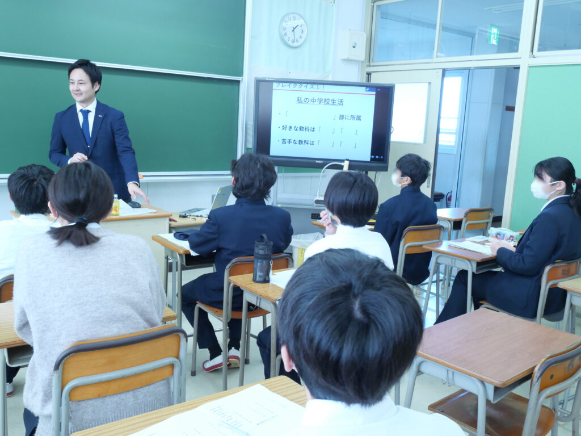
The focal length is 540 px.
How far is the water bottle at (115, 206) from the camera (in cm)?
346.3
